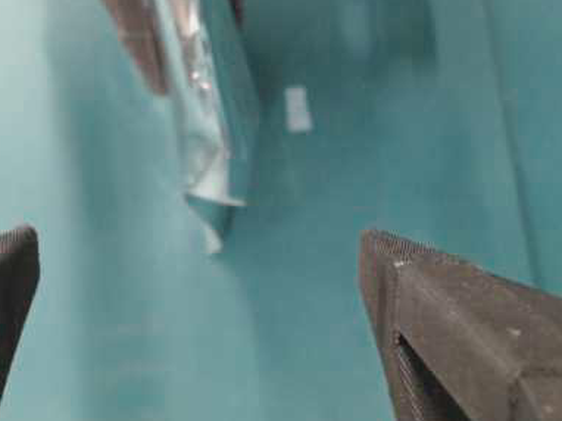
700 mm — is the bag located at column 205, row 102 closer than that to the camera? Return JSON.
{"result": true}
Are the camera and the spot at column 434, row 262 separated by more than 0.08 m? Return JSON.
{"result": true}
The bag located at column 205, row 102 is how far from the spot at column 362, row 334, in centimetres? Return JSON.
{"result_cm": 14.6}
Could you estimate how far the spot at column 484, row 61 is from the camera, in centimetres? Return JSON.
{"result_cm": 41.4}
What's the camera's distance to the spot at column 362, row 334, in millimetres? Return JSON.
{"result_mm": 389}
